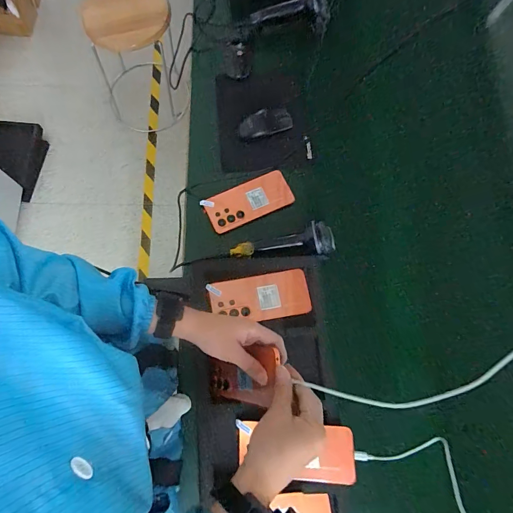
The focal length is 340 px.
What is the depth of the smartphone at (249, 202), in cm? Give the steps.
Edges: (209, 220), (289, 185)
Physical span parallel to the image plane ≈ 17.2 cm
Apparent span = √((289 − 209)² + (220 − 185)²) = 87 px
Distance = focal length × physical span ÷ apparent span = 340 × 17.2 ÷ 87 = 67.2 cm
